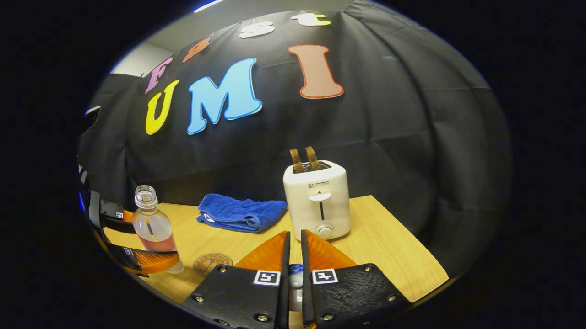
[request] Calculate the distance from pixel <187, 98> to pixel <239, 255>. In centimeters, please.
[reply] My estimate is 68.5 centimeters.
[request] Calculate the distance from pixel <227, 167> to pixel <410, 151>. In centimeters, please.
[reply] My estimate is 61.5 centimeters.
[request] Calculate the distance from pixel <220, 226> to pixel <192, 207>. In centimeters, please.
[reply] My estimate is 30.9 centimeters.
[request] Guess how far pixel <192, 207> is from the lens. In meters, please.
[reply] Pixel <192, 207> sits about 0.541 meters away.
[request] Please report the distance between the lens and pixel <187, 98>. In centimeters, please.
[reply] Approximately 45.4 centimeters.
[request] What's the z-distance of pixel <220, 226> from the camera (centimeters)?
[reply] It's 36.2 centimeters away.
